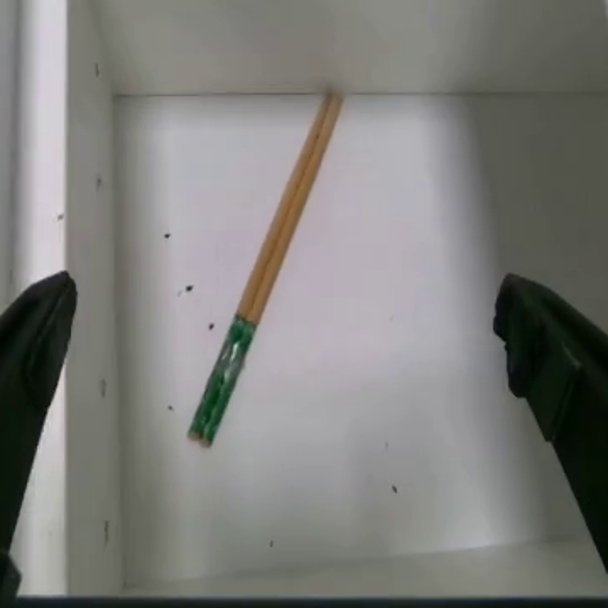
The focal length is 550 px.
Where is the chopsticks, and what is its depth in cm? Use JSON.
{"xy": [279, 255], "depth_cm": 31.9}
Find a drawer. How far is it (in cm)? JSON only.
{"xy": [473, 338], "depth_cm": 31.6}
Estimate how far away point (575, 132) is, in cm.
34.4
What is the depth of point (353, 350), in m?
0.31
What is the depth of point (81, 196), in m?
0.21
